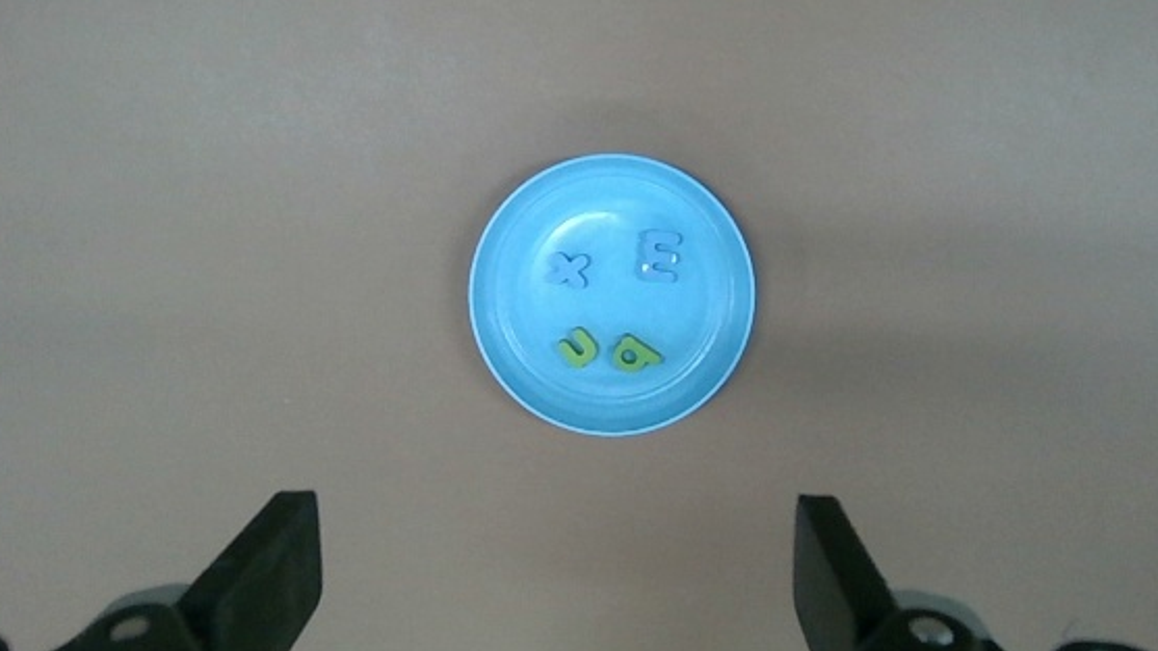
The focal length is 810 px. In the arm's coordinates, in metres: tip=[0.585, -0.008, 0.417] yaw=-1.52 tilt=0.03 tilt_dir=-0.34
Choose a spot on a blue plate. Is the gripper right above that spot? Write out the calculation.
Blue plate: pixel (612, 269)
Spot straight below the gripper: (588, 285)
Gap right in the picture ≈ 0.018 m
Gap up in the picture ≈ 0.011 m
Picture right, in the arm's axes = (cos(yaw), sin(yaw)) = (cos(-1.52), sin(-1.52)) = (0.051, -0.999)
Picture up, in the arm's axes = (-sin(yaw), cos(yaw)) = (0.999, 0.051)
Move = gap right × picture right + gap up × picture up = 0.018 × (0.051, -0.999) + 0.011 × (0.999, 0.051) = (0.012, -0.017) m
New position = tip + move = (0.585, -0.008) + (0.012, -0.017) = (0.597, -0.025) m
Length of the move = √(0.012² + (-0.017)²) = 0.021 m
Lined up (within 0.02 m)? 0.021 ≥ 0.02, so no
